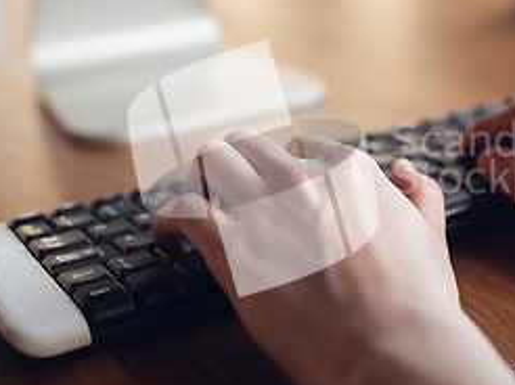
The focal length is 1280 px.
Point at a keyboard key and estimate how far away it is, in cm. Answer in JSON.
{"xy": [105, 302], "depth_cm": 51.9}
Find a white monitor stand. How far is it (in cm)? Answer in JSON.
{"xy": [128, 42], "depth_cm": 85.9}
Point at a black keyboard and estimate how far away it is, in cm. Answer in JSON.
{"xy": [176, 270], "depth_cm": 53.6}
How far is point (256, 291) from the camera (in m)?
0.51
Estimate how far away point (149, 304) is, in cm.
52.3
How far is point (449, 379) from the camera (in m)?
0.47
